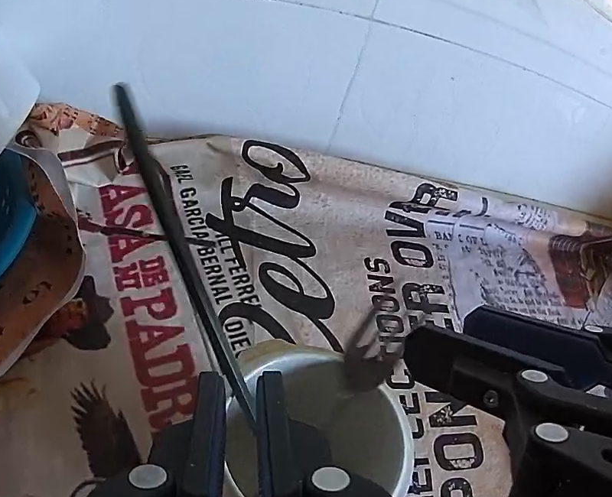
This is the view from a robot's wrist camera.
**i need the depth for the spot at pixel (99,212)
A rough figure will do.**
13 inches.

**Say whether the spot at pixel (99,267) sits closer to the lens than the spot at pixel (283,200) does.**
Yes.

**please estimate depth for the spot at pixel (586,141)
A rough figure will do.**
16 inches.

**i need the depth for the spot at pixel (158,366)
A rough figure will do.**
11 inches.

